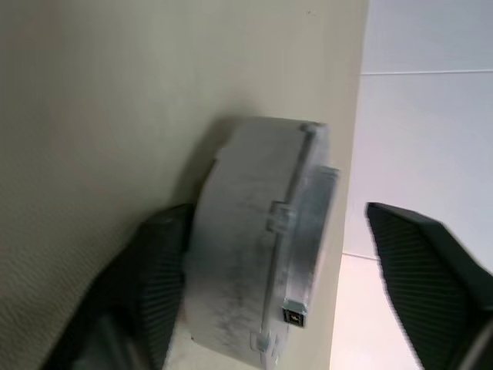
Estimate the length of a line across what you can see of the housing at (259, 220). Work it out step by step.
Real span ≈ 8.1 cm
Opposite edges: (229, 355), (283, 119)
Apparent span = √((283 - 229)² + (355 - 119)²) = 242 px
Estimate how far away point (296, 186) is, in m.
0.085
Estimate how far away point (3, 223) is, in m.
0.057
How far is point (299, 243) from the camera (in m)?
0.088
